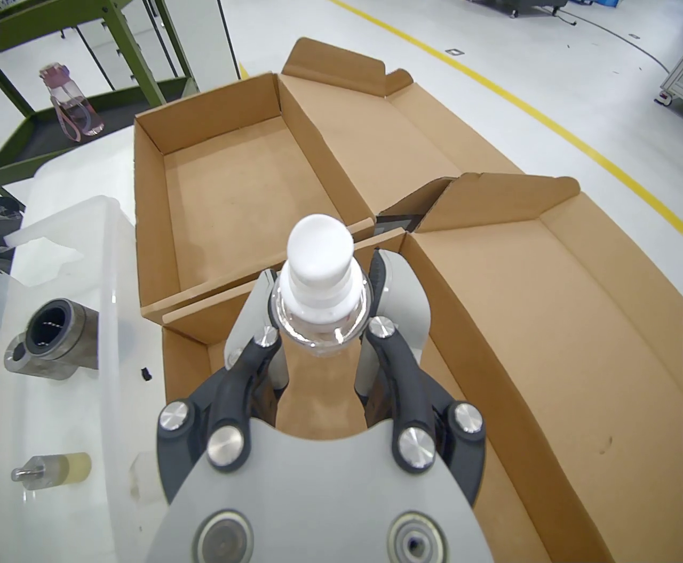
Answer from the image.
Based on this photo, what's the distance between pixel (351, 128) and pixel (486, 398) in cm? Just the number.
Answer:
32.4
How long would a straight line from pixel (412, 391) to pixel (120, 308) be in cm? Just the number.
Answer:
20.8
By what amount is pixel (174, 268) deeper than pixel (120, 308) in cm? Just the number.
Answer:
10.7
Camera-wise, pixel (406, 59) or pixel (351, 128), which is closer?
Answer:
pixel (351, 128)
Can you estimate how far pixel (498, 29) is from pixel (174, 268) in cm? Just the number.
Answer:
344.5
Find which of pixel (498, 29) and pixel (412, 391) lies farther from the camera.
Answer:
pixel (498, 29)
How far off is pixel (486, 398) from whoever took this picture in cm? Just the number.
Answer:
18.5
